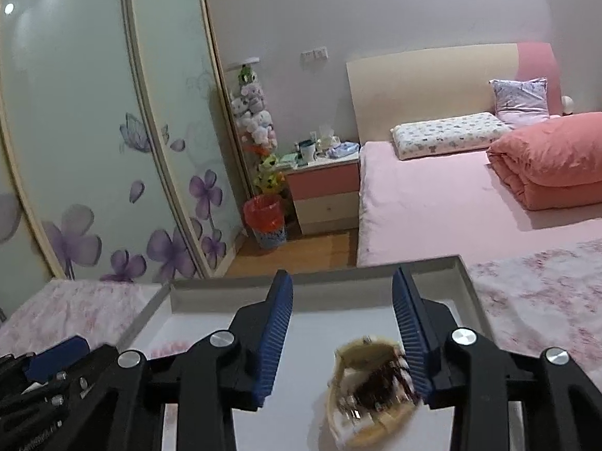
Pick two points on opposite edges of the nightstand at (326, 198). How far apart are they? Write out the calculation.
Actual span ≈ 46.4 cm
Edge pixels: (320, 158), (331, 231)
Span in the image = √((331 − 320)² + (231 − 158)²) = 74 px
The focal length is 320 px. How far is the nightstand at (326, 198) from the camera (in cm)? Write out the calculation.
Distance = focal length × actual span / span in the image = 320 × 46.4 / 74 = 200.6 cm
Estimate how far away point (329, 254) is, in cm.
179.2
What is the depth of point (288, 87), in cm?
204.5
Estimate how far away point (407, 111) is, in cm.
196.4
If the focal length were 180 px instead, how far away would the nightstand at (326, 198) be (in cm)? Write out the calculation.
Distance = focal length × actual span / span in the image = 180 × 46.4 / 74 = 112.9 cm
